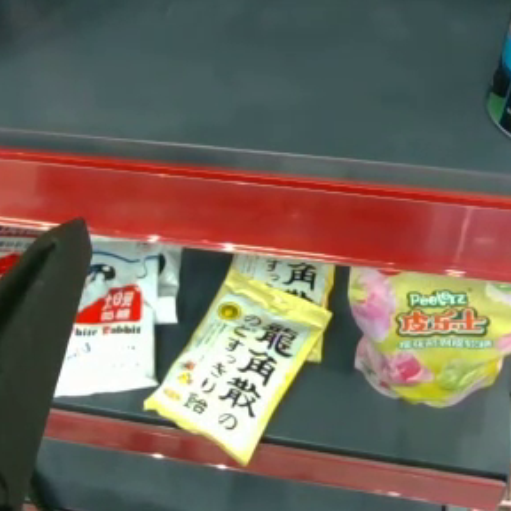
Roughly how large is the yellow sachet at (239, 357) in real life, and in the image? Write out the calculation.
Real size ~ 18.6 cm
Edges: (196, 432), (278, 291)
Size in the image = sqrt((278 - 196)**2 + (432 - 291)**2) = 163 px
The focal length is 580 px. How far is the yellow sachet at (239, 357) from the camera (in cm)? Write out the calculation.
Distance from the camera = focal length * real size / size in the image = 580 * 18.6 / 163 = 66.2 cm
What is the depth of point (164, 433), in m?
0.639
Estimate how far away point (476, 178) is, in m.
0.246
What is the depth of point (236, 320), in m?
0.686
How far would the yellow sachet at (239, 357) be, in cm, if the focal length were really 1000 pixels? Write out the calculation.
Distance from the camera = focal length * real size / size in the image = 1000 * 18.6 / 163 = 114.1 cm
